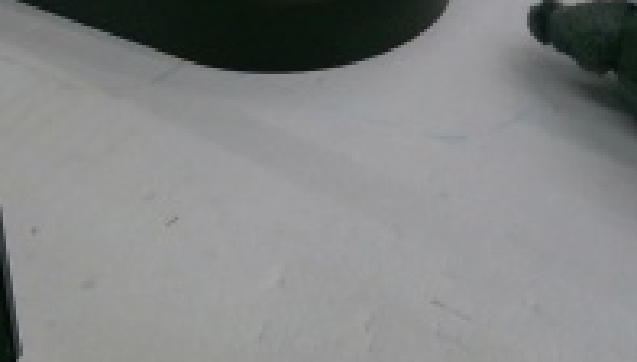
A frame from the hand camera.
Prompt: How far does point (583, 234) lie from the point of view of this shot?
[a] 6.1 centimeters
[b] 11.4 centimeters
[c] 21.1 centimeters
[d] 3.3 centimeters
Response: c

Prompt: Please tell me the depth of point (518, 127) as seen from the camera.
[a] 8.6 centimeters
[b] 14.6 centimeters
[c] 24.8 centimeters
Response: c

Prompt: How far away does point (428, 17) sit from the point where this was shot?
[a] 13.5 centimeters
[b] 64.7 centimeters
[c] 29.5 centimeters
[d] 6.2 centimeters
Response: c

